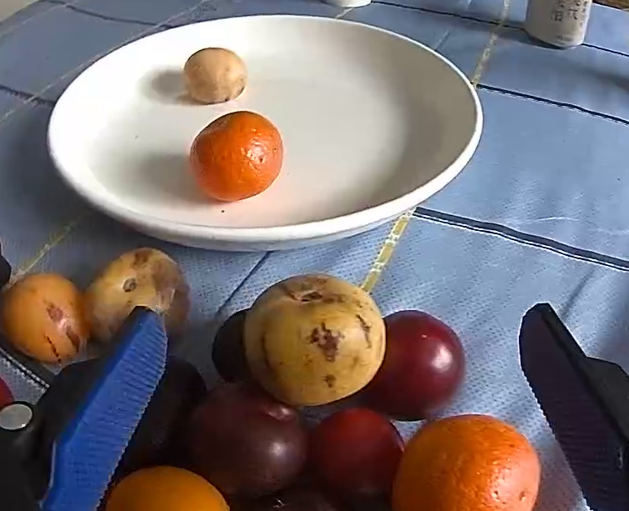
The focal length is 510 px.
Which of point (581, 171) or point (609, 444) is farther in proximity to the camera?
point (581, 171)

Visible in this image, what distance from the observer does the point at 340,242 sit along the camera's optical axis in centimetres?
24.8

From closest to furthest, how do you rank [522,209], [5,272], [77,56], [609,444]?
[609,444] → [5,272] → [522,209] → [77,56]

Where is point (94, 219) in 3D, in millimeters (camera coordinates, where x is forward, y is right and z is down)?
(261, -119, -16)

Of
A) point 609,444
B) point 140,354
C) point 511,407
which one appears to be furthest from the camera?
point 511,407

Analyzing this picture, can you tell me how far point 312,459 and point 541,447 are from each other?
0.09 metres

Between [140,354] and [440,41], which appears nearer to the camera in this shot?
[140,354]

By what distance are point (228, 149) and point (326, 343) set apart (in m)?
0.12

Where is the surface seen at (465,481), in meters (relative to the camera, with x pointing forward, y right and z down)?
(0.126, 0.039, 0.063)

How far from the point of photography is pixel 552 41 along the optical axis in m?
0.42

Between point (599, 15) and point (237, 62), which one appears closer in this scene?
point (237, 62)

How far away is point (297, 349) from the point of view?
0.14 metres

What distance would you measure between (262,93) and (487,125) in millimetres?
156

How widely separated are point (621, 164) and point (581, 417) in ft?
0.90

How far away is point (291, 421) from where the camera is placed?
0.15m

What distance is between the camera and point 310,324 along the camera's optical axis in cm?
14.3

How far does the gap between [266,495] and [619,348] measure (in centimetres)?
15.8

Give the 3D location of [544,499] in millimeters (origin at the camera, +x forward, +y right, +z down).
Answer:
(153, 78, 89)

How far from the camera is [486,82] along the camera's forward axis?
14.57 inches

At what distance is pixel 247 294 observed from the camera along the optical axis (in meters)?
0.23

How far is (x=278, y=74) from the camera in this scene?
0.36 metres

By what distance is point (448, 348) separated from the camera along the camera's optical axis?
0.556ft

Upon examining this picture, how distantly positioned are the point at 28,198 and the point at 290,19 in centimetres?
24.0
